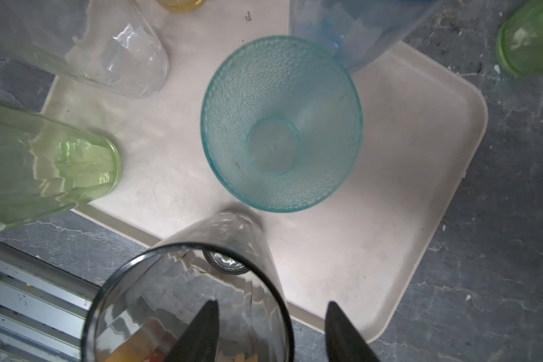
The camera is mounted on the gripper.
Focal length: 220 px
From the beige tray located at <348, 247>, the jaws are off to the left as seen in the photo.
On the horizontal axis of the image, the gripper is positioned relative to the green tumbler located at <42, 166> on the right.
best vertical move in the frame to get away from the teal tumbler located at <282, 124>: down
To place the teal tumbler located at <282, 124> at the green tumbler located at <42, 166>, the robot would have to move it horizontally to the left in the image.
